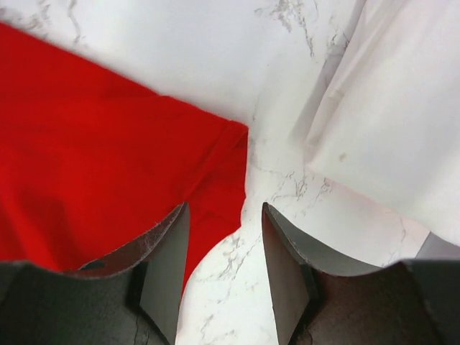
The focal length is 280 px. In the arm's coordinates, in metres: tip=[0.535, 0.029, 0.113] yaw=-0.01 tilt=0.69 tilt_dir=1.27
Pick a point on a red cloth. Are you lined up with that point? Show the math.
Red cloth: pixel (103, 154)
Going straight down, the gripper lands at: (200, 176)
Offset right in the picture ≈ -0.074 m
Offset up in the picture ≈ 0.021 m
Picture right, in the arm's axes = (cos(yaw), sin(yaw)) = (cos(-0.01), sin(-0.01)) = (1.000, -0.010)
Picture up, in the arm's axes = (-sin(yaw), cos(yaw)) = (0.010, 1.000)
Move = offset right * picture right + offset up * picture up = -0.074 * (1.000, -0.010) + 0.021 * (0.010, 1.000) = (-0.074, 0.022) m
Target = tip + move = (0.535, 0.029) + (-0.074, 0.022) = (0.461, 0.051) m
Length of the move = sqrt((-0.074)^2 + 0.022^2) = 0.077 m
Lined up (within 0.02 m)? 0.077 >= 0.02, so no
